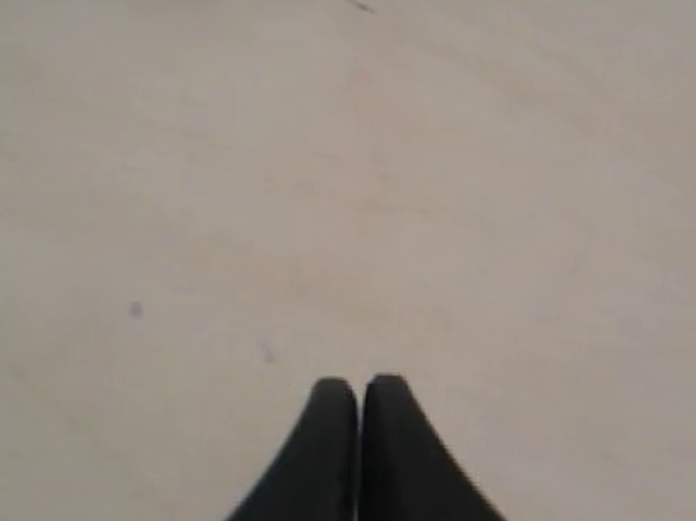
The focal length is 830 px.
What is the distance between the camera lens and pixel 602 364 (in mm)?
260

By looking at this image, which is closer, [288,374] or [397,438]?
[397,438]

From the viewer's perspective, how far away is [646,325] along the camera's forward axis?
264 millimetres

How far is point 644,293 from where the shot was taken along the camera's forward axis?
265mm

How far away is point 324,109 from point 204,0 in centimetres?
4.8

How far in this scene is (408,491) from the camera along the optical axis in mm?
86

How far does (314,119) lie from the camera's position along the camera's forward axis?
0.25 meters

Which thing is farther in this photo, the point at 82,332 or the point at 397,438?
the point at 82,332

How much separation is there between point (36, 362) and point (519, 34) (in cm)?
17.6

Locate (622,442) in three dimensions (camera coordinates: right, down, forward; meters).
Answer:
(0.084, 0.056, 0.258)

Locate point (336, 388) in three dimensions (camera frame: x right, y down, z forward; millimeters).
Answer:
(-2, 17, 113)

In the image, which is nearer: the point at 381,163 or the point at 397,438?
the point at 397,438

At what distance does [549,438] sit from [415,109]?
4.27 inches

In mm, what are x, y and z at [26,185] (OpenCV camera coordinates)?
(-89, -21, 234)

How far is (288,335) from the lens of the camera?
24.3 centimetres

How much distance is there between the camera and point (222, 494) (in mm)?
236

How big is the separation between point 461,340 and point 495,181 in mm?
51

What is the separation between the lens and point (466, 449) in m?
0.25

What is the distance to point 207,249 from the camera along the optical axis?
0.791ft

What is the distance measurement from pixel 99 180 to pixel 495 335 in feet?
0.41
